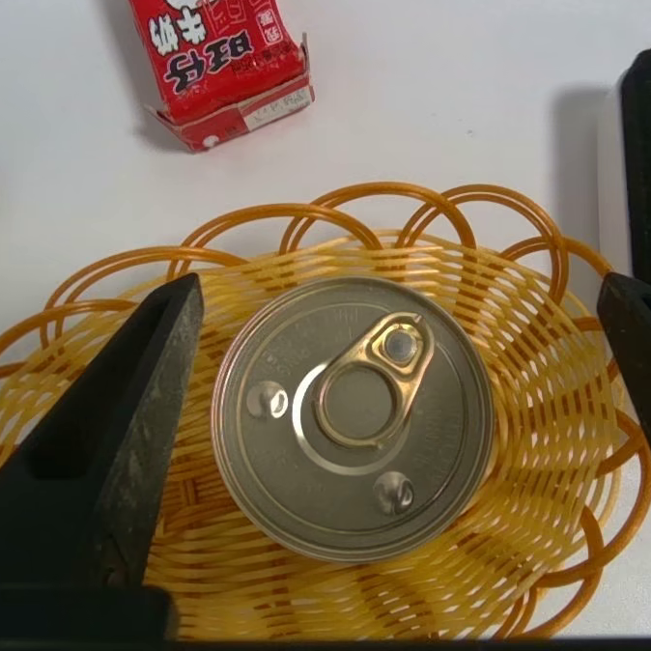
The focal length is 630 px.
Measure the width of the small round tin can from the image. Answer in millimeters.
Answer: 66
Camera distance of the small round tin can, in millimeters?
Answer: 151
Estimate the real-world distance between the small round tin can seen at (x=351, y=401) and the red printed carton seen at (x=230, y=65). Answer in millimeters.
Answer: 127
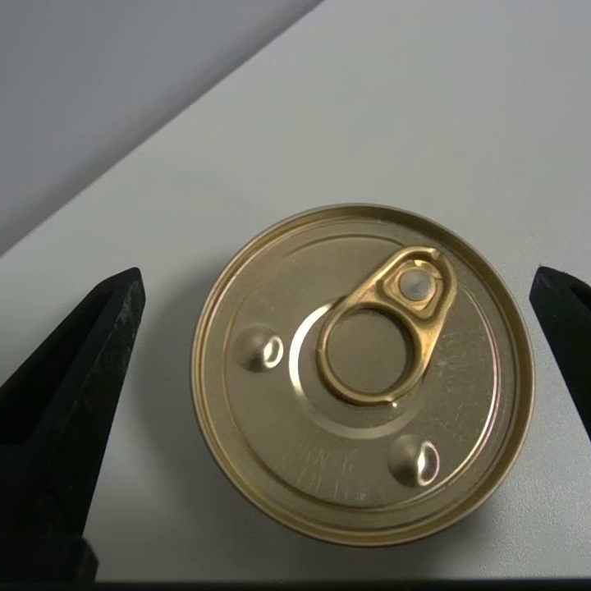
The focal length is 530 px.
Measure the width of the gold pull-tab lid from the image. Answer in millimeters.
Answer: 22
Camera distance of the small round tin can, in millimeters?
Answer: 111
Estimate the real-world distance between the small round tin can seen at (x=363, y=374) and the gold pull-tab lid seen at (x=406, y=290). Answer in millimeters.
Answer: 21
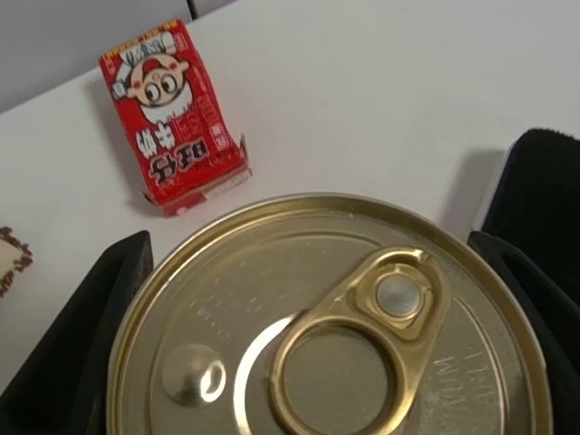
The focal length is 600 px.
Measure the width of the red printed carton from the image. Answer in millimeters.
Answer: 49
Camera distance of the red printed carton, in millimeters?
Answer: 293
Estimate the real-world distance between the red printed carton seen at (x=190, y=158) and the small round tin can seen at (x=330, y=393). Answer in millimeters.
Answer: 225
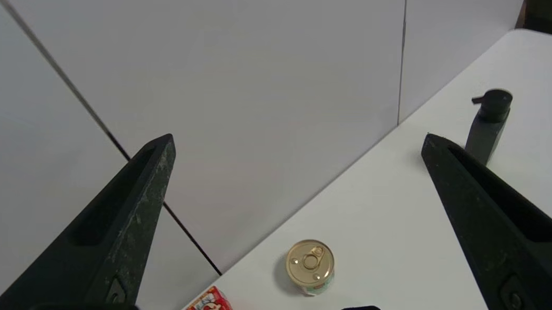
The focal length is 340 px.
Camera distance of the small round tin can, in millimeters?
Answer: 457
